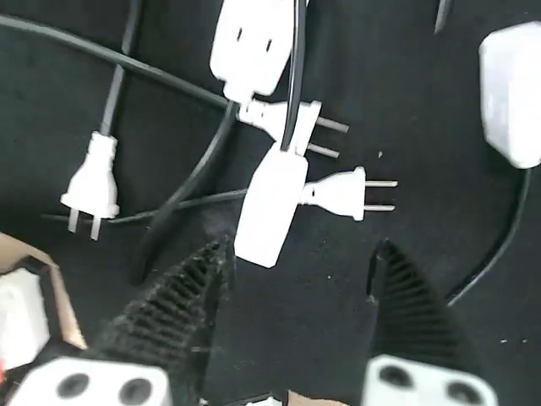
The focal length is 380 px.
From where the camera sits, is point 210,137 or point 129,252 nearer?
point 210,137

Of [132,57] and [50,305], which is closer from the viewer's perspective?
[132,57]

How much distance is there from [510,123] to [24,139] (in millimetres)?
220

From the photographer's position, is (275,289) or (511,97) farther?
(275,289)

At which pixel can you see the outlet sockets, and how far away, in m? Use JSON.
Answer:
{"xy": [270, 207], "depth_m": 0.170}

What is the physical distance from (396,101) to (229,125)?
0.251 feet

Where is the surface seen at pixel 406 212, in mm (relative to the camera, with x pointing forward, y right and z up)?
(197, 72, -8)

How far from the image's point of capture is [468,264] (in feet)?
0.682

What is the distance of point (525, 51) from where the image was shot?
14.4 centimetres

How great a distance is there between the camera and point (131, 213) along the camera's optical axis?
0.205 metres

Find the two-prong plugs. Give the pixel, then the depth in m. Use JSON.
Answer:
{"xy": [90, 179], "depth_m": 0.194}

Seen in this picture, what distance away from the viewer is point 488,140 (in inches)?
6.98

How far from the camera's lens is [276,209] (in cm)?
17.0

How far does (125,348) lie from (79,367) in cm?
1.1

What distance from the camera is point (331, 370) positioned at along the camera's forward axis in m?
0.246

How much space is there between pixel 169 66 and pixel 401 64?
102mm

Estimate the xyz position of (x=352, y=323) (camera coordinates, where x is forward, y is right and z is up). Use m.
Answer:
(0.229, 0.052, -0.075)

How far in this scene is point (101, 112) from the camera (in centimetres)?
18.3

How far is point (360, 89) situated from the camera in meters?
0.173
